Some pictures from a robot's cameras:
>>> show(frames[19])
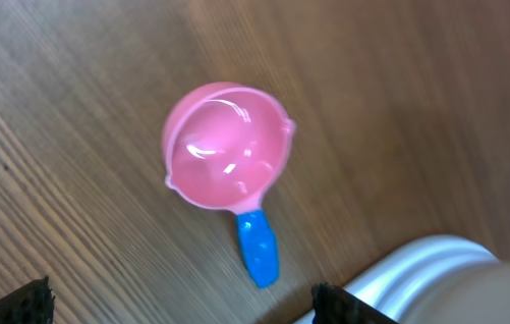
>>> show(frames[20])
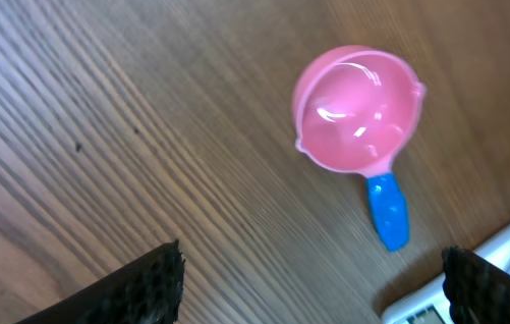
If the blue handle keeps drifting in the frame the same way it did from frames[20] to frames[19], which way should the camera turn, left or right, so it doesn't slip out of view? left
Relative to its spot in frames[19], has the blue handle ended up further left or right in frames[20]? right
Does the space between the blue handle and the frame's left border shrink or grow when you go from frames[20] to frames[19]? shrink
